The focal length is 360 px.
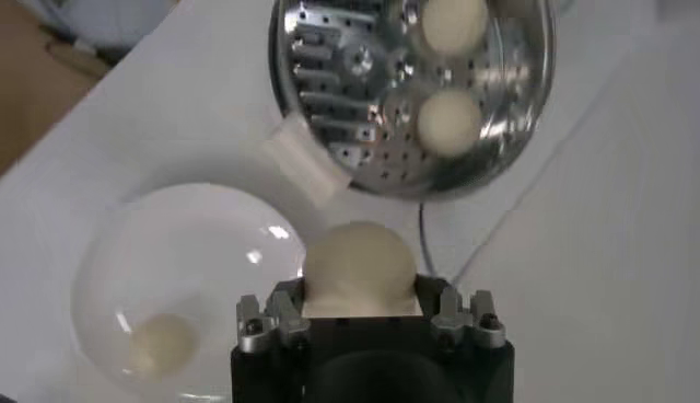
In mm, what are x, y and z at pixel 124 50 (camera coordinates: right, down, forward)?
(-584, -401, 913)

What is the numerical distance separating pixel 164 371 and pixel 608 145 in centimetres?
88.7

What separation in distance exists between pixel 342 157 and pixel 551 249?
0.521 metres

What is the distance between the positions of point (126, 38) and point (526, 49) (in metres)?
0.932

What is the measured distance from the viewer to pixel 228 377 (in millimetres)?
542

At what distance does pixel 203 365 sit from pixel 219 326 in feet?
0.201

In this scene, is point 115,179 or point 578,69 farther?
point 578,69

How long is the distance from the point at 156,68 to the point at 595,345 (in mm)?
949

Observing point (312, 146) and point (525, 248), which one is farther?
point (525, 248)

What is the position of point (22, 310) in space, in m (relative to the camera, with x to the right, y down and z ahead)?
(-0.419, 0.130, 0.453)

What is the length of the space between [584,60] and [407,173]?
0.508m

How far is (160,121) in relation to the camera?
478mm

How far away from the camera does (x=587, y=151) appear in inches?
27.80

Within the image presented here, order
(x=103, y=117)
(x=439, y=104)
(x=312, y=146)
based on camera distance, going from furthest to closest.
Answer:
(x=103, y=117), (x=439, y=104), (x=312, y=146)

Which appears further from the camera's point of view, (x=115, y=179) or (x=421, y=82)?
(x=115, y=179)

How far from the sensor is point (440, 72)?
42.8 cm

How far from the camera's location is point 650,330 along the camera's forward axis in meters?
0.804

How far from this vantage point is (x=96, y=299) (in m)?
0.473

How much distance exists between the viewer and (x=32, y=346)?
0.461 meters

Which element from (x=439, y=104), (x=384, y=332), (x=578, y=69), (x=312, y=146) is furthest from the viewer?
(x=578, y=69)

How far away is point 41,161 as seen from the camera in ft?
1.450

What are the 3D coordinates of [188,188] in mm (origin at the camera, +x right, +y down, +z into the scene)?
(-218, -25, 479)

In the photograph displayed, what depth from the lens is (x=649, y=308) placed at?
79.3 centimetres
